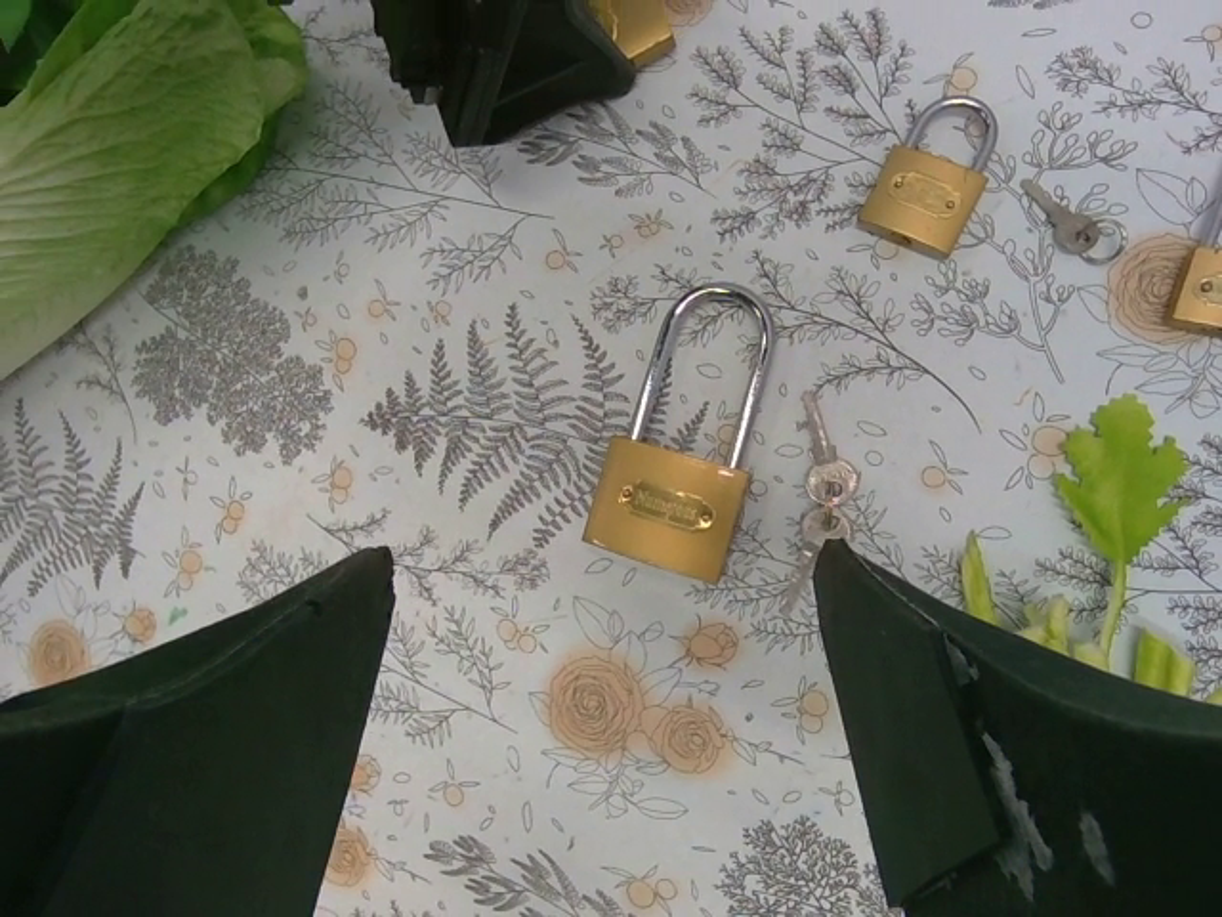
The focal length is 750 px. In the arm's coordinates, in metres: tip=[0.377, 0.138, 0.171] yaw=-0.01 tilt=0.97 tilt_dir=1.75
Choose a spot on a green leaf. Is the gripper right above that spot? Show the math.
Green leaf: at (1121, 507)
Where the gripper would land: (705, 543)
Error right in the image ≈ 0.145 m
Error up in the image ≈ 0.014 m
Image right, in the arm's axes = (cos(yaw), sin(yaw)) = (cos(-0.01), sin(-0.01)) = (1.000, -0.010)
Image up, in the arm's axes = (-sin(yaw), cos(yaw)) = (0.010, 1.000)
Move = error right × image right + error up × image up = 0.145 × (1.000, -0.010) + 0.014 × (0.010, 1.000) = (0.145, 0.013) m
New position = tip + move = (0.377, 0.138) + (0.145, 0.013) = (0.522, 0.151) m
Distance to move = √(0.145² + 0.013²) = 0.146 m
Lined up (within 0.02 m)? 0.146 ≥ 0.02, so no
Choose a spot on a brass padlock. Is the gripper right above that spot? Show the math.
Brass padlock: at (669, 507)
Where the gripper would land: (705, 543)
Error right in the image ≈ -0.014 m
Error up in the image ≈ 0.014 m
Image right, in the arm's axes = (cos(yaw), sin(yaw)) = (cos(-0.01), sin(-0.01)) = (1.000, -0.010)
Image up, in the arm's axes = (-sin(yaw), cos(yaw)) = (0.010, 1.000)
Move = error right × image right + error up × image up = -0.014 × (1.000, -0.010) + 0.014 × (0.010, 1.000) = (-0.014, 0.014) m
New position = tip + move = (0.377, 0.138) + (-0.014, 0.014) = (0.363, 0.152) m
Distance to move = √((-0.014)² + 0.014²) = 0.01980 m
Lined up (within 0.02 m)? 0.01980 < 0.02, so yes
